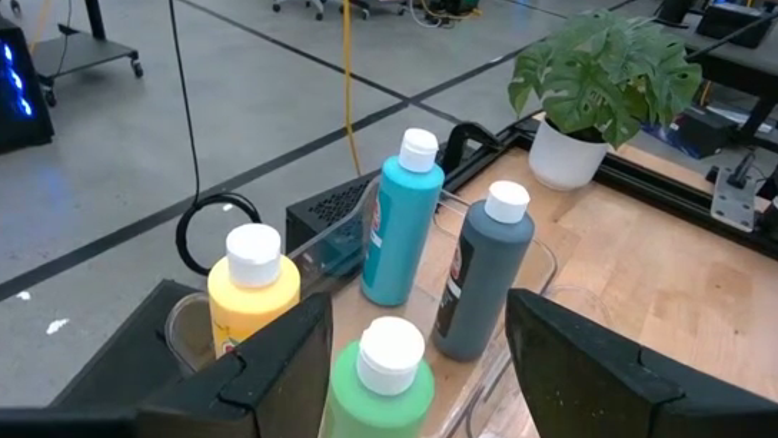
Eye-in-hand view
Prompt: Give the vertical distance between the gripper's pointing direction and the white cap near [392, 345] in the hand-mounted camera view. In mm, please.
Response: down 59 millimeters

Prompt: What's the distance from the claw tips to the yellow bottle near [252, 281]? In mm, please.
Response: 144 millimeters

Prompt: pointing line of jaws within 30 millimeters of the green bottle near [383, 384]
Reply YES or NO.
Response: NO

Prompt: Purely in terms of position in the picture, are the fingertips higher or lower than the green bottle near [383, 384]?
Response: higher

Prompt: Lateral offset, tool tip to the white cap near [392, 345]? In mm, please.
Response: left 2 millimeters

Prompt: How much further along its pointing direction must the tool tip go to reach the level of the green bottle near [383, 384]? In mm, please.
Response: 65 millimeters

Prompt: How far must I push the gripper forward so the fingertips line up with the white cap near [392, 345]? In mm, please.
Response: 69 millimeters

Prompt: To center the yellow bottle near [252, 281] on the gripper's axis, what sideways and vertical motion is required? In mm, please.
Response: left 71 millimeters, down 52 millimeters

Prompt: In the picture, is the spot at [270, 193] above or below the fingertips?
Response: above

